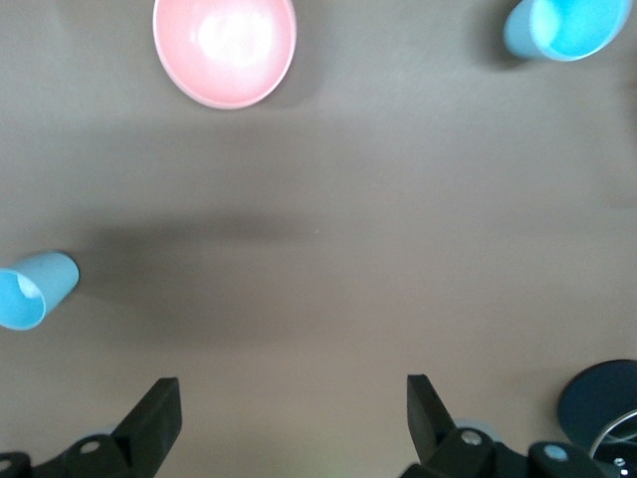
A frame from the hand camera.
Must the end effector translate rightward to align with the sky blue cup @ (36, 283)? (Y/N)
N
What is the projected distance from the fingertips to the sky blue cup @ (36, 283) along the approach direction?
26.4 cm
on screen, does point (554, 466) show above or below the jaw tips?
below
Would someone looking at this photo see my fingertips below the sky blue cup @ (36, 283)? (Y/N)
Y
